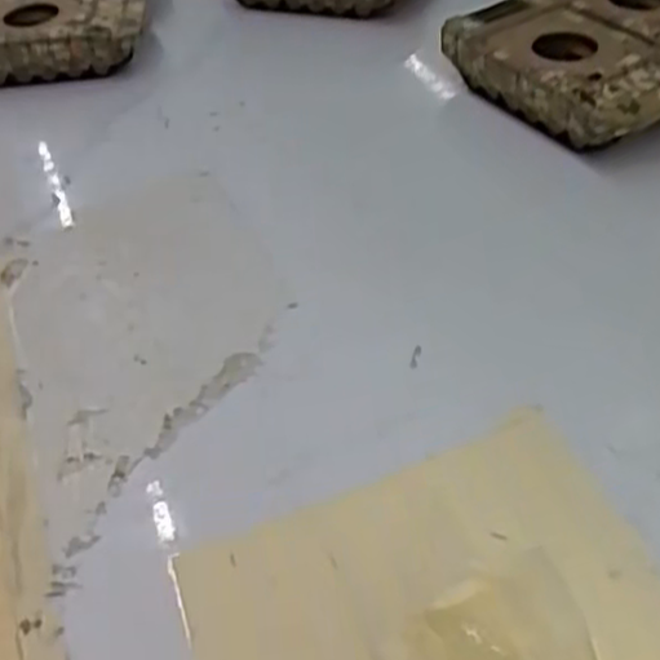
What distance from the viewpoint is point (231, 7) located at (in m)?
0.459

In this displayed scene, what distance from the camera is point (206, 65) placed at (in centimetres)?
40.3

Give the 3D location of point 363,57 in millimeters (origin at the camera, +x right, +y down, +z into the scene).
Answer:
(15, -123, 428)

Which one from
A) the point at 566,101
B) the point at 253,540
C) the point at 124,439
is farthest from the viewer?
the point at 566,101

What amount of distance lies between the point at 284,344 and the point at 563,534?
10.5cm

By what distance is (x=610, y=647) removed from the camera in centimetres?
21.0

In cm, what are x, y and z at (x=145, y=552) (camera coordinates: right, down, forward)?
(-4.7, 5.7, 24.1)

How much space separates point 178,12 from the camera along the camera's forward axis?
1.530 feet

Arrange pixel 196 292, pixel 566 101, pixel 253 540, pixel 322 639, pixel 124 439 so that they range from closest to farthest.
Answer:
pixel 322 639, pixel 253 540, pixel 124 439, pixel 196 292, pixel 566 101

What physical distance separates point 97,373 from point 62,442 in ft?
0.092

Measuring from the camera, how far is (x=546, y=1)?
1.270 ft

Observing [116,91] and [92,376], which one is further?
[116,91]

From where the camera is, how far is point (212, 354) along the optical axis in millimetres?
287

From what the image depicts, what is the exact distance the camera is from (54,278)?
322 millimetres

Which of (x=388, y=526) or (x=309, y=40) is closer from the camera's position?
(x=388, y=526)

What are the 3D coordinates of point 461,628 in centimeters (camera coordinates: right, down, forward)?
(2.5, 5.7, 18.1)

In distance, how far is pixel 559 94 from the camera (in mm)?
342

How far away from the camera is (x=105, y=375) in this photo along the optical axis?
0.935ft

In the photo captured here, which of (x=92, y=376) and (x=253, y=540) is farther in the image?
(x=92, y=376)

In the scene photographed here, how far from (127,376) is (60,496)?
0.147 feet

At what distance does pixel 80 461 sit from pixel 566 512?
130 mm

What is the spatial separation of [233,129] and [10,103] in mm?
104

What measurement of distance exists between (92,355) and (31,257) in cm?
6.0
